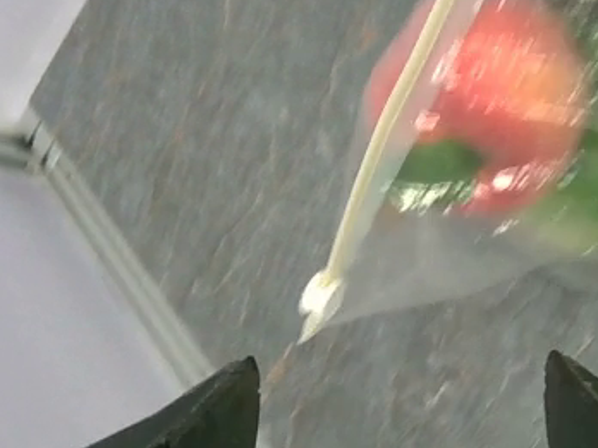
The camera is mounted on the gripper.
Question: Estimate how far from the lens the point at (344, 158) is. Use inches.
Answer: 18.6

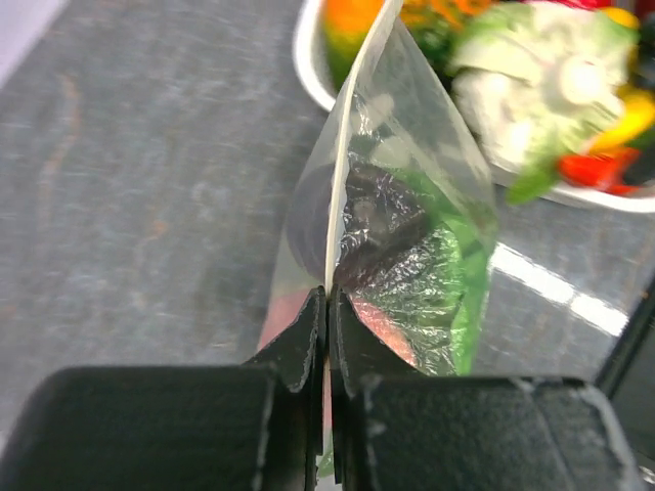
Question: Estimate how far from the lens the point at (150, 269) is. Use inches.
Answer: 16.2

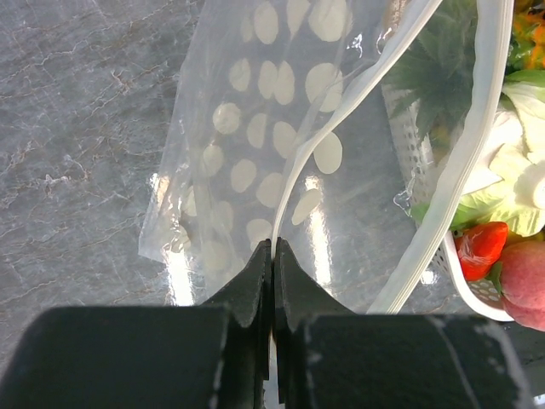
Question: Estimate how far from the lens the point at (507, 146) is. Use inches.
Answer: 9.0

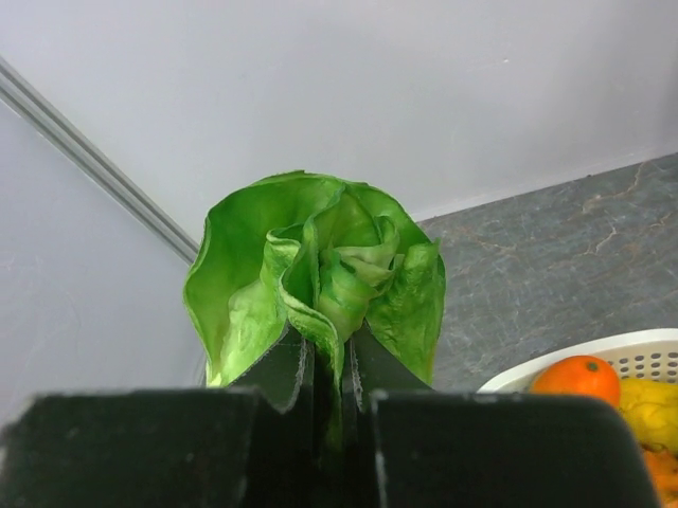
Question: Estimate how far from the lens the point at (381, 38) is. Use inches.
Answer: 19.2

